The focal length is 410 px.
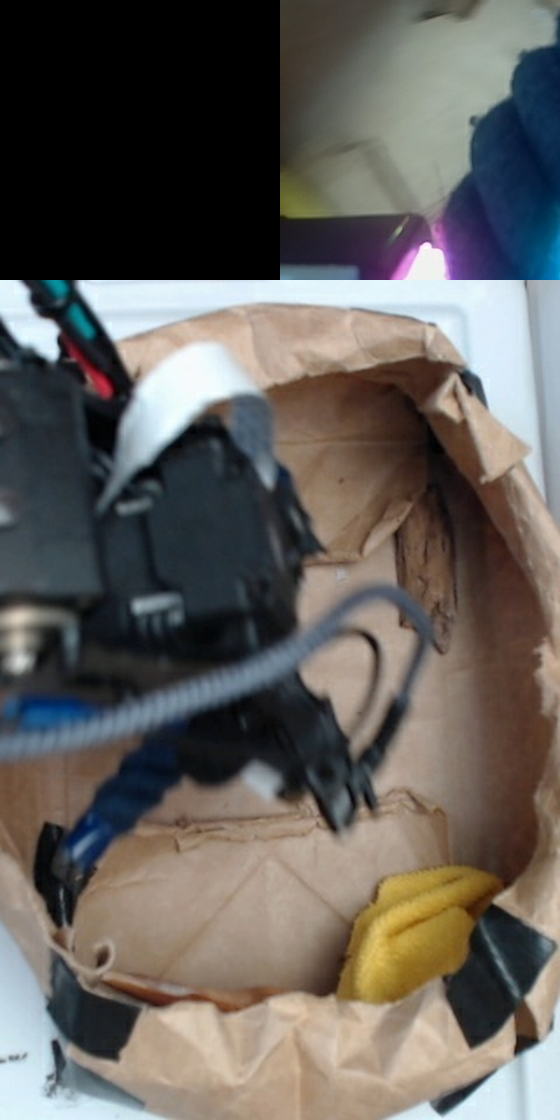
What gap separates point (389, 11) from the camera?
0.163m

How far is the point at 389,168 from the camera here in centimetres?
16.3

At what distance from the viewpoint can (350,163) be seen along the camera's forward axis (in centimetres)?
16.7

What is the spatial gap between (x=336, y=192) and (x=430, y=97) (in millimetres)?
52

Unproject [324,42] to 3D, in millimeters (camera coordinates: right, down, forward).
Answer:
(-39, -39, 168)

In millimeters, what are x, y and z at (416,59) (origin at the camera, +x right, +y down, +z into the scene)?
(-2, -31, 161)

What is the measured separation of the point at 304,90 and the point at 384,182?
0.050 m

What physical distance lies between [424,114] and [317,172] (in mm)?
48

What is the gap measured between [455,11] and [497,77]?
32mm

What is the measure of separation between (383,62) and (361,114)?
0.022m

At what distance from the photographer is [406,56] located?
162mm

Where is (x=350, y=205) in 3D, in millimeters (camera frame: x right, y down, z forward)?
(-27, 25, 166)

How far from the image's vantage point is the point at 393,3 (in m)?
0.163

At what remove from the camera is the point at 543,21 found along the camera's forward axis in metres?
0.148

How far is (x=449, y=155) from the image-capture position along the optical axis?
0.514 feet

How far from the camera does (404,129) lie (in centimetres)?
16.2

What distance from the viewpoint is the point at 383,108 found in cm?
16.4

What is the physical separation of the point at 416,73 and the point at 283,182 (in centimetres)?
6.9
